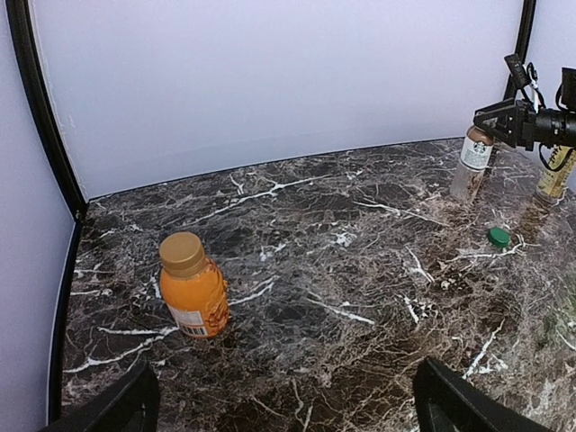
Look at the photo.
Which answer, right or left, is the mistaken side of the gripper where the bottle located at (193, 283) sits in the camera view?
Right

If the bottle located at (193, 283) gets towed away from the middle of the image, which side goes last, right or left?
Right

